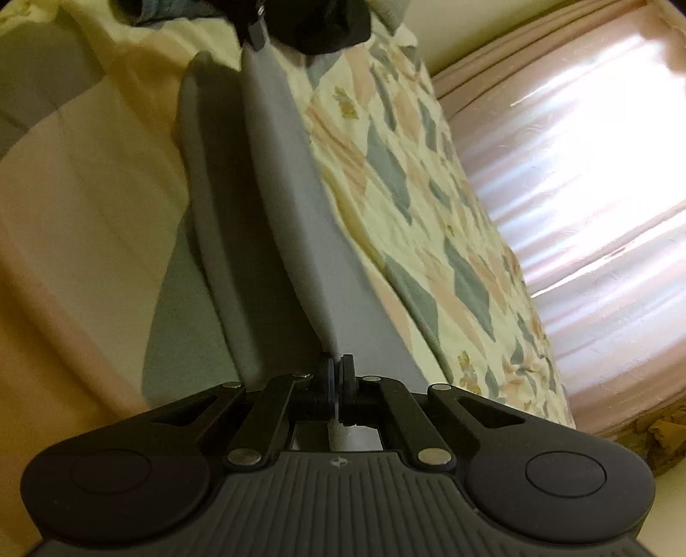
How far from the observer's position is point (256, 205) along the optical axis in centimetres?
20.7

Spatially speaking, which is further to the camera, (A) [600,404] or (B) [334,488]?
(A) [600,404]

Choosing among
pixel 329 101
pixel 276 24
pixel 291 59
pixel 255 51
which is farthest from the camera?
pixel 329 101

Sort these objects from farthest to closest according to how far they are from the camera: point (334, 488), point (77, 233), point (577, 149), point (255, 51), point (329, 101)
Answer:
point (577, 149), point (329, 101), point (255, 51), point (77, 233), point (334, 488)

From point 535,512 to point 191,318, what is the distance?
0.164 m

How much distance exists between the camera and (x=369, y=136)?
0.497m

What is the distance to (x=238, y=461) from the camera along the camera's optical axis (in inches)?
2.11

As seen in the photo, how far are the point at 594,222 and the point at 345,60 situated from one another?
64.38 inches

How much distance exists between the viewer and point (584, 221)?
1.393 metres

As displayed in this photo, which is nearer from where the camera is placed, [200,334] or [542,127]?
[200,334]

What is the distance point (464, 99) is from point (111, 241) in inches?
81.27

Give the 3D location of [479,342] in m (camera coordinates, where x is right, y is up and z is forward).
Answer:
(0.214, -0.079, 0.472)

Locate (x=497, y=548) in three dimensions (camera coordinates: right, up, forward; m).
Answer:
(0.023, -0.039, 0.033)

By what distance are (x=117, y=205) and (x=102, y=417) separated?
11.2cm

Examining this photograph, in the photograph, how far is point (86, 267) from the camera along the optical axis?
117mm

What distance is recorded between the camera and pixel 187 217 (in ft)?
0.582

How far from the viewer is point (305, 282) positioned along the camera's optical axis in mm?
156

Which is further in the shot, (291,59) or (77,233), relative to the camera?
(291,59)

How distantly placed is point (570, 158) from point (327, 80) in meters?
1.632

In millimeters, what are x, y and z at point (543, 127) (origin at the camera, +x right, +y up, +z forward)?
(1141, 950, 1407)

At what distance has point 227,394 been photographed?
0.082 m

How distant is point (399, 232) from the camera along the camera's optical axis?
17.80 inches

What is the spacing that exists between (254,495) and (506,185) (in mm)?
1961
